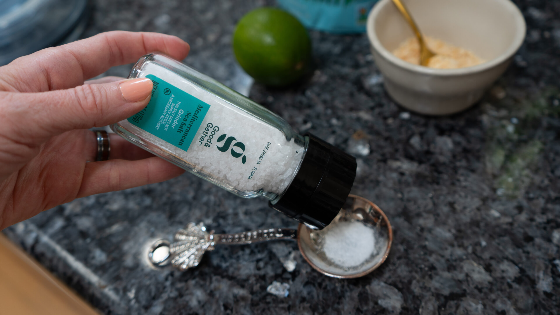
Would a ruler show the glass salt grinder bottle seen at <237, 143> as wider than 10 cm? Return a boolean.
false

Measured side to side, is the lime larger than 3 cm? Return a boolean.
true

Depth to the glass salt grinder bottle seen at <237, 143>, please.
Approximately 18.5 cm.

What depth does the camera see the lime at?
Maybe 26.5 cm.

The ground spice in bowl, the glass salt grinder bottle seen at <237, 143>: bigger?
In real life, the glass salt grinder bottle.

